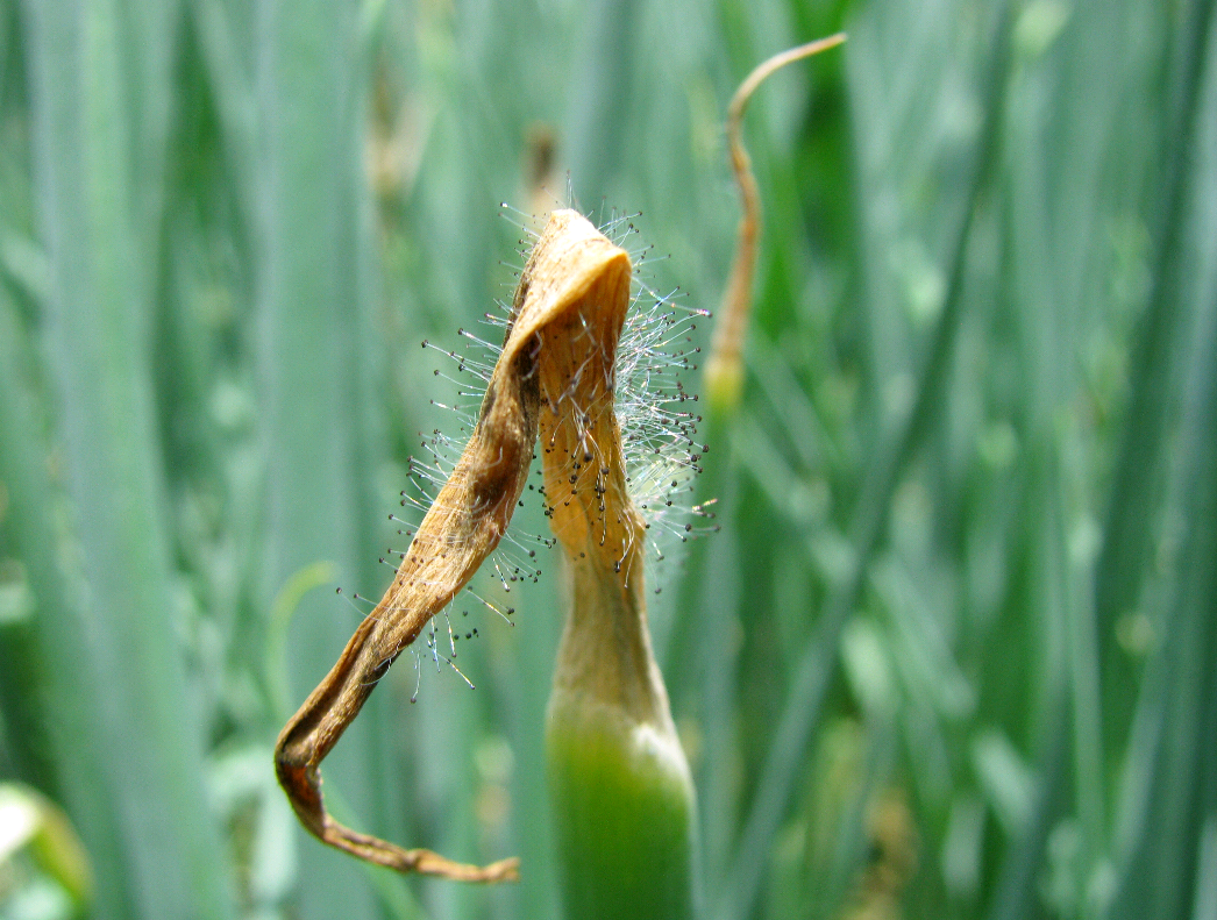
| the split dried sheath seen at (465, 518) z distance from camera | 7.1 centimeters |
